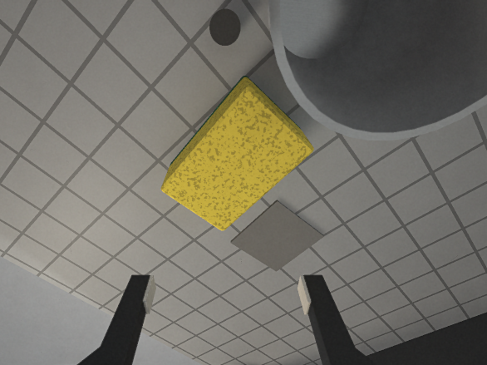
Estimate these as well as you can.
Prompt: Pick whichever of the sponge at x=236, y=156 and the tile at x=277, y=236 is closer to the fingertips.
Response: The sponge

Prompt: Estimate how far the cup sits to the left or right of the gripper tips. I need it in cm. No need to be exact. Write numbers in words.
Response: Right by eight centimetres

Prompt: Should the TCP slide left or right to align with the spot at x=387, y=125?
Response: Right

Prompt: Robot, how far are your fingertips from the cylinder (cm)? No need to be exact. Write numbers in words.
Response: Fourteen centimetres

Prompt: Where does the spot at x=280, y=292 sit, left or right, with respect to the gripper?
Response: Right

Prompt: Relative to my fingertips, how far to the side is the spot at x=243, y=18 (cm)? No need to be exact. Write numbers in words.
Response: Right by one centimetre

